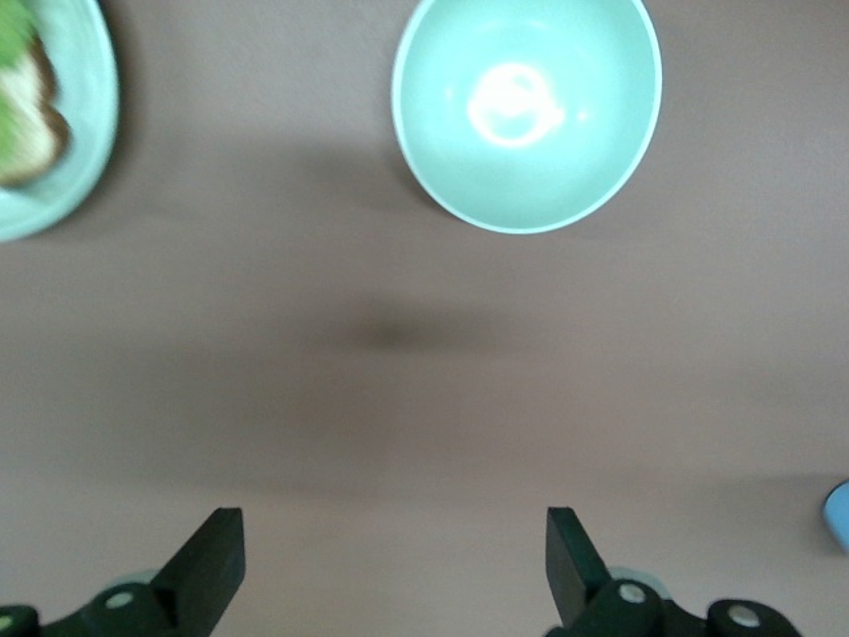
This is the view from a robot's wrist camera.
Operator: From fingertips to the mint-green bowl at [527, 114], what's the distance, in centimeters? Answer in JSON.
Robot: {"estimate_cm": 23.7}
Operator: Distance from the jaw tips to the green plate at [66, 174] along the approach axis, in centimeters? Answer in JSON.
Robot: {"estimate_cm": 14.3}
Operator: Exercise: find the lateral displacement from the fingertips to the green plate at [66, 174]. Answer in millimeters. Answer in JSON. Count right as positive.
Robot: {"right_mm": -199}
